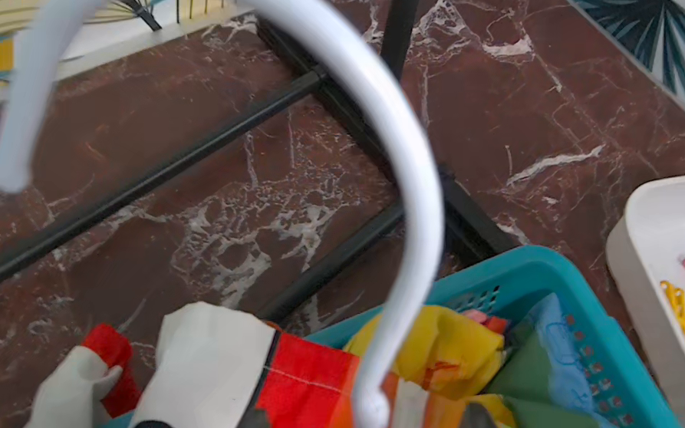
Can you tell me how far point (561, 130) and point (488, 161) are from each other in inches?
3.93

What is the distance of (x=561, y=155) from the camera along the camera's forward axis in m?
0.538

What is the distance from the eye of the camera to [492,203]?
1.669 ft

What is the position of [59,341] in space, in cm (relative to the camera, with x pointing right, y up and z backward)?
(-22.0, -8.9, -43.0)

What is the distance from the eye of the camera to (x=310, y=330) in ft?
1.461

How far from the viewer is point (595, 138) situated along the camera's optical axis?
0.551 metres

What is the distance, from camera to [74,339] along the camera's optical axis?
432 mm

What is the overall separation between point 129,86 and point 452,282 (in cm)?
38.5

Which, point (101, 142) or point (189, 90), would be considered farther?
point (189, 90)

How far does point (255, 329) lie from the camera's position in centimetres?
27.9

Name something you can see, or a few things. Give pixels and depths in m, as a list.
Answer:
- teal basket (604, 359): 0.351 m
- white tray (658, 232): 0.497 m

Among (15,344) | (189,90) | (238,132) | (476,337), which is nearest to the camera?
(476,337)

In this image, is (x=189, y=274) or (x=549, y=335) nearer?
(x=549, y=335)

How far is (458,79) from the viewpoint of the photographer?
1.880 ft

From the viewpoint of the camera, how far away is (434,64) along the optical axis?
22.80 inches

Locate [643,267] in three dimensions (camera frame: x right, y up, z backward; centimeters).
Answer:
(24.6, -3.9, -42.0)

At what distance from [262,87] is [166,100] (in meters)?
0.099

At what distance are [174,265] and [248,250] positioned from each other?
63mm
